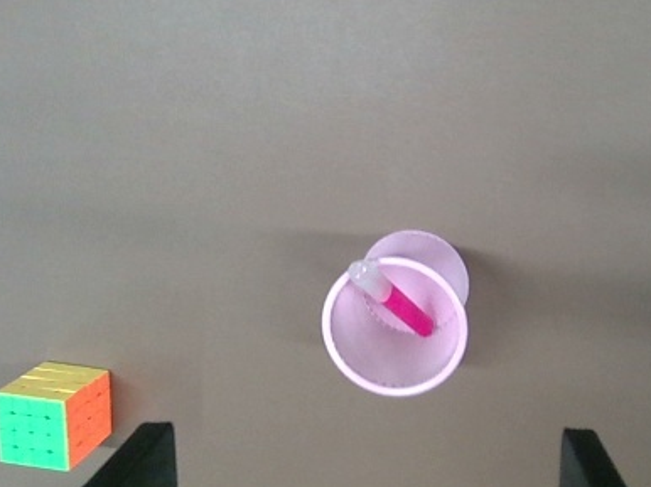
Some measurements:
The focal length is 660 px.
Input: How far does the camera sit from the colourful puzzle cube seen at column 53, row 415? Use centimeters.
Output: 53.3 cm
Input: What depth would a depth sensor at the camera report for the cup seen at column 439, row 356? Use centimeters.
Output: 43.1 cm
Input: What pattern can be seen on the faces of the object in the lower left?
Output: Its faces are divided into a grid of small squares, with each visible face in a single colour.
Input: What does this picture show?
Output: A pale pink cup with a bright pink and clear marker-like object in it stands on a plain greyish-brown surface, with a colourful puzzle cube at the lower left and dark gripper tips at the bottom edge.
